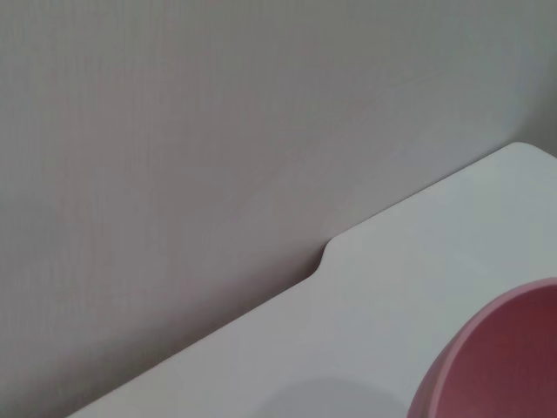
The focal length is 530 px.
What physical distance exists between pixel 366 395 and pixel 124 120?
255mm

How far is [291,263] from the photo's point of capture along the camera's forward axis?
1.576ft

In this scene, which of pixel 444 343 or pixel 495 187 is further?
pixel 495 187

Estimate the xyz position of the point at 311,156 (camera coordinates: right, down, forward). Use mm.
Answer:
(29, -42, 401)

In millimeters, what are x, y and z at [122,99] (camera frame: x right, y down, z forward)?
(-73, -54, 258)

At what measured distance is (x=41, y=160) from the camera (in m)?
0.248

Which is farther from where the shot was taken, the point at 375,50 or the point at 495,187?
the point at 495,187

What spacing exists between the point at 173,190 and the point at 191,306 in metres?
0.124

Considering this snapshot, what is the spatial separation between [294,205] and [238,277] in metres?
0.074

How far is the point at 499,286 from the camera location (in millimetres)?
491

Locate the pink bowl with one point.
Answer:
[505,367]

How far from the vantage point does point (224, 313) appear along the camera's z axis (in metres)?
0.449

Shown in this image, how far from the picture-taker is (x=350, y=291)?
458 millimetres

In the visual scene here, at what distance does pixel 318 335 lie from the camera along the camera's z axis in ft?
1.365

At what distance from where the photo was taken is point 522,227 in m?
0.567

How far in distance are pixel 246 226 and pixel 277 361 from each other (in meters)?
0.102

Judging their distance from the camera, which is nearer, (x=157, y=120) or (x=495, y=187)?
(x=157, y=120)

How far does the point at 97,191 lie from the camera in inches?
11.06
